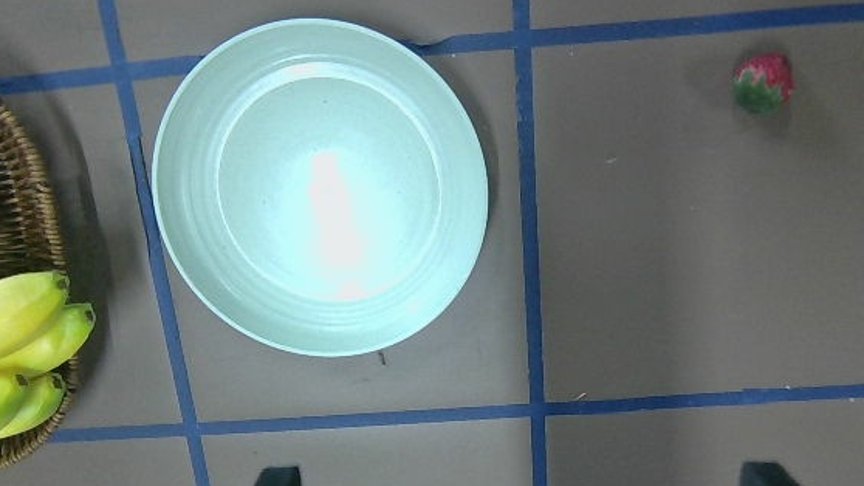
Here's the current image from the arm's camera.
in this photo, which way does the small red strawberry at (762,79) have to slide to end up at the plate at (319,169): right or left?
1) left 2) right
1
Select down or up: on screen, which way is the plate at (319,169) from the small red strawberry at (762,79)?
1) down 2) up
1
